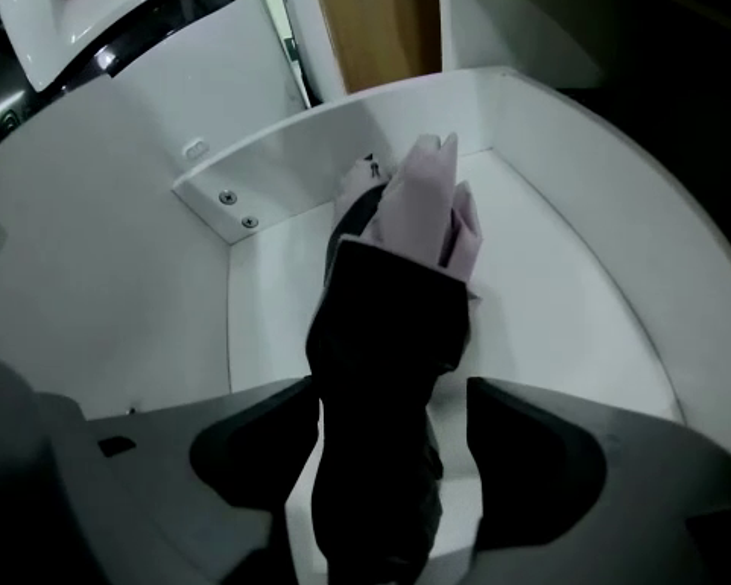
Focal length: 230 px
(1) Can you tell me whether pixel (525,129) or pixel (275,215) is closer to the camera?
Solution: Pixel (525,129)
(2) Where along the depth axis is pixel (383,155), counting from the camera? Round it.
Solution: 7 in
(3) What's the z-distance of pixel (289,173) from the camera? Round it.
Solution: 7 in
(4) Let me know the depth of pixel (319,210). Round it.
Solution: 8 in
